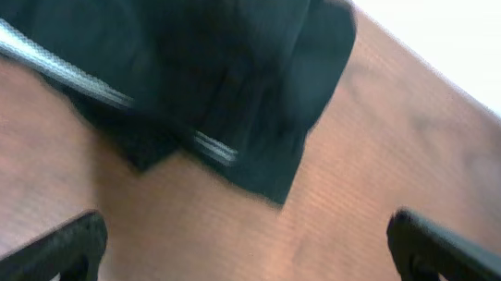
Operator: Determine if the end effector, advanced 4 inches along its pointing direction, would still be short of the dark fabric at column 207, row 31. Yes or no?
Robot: Yes.
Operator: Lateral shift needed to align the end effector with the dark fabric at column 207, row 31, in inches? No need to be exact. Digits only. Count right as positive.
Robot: -1
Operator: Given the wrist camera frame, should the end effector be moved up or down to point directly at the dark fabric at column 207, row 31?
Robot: up
